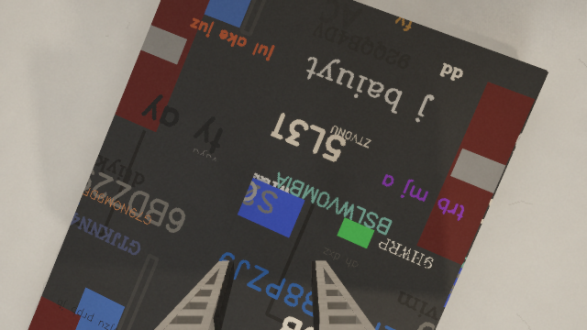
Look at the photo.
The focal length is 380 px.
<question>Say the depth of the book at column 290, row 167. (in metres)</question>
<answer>That's 0.15 metres.</answer>
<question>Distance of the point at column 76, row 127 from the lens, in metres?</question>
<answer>It's 0.19 metres away.</answer>
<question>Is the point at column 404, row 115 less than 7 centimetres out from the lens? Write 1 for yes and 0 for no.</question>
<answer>0</answer>
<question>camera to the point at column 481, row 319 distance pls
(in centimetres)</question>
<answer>Roughly 16 centimetres from the viewpoint.</answer>
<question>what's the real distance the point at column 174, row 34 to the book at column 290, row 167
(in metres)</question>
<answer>Close to 0.07 metres.</answer>
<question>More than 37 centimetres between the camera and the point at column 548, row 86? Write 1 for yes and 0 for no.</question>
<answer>0</answer>
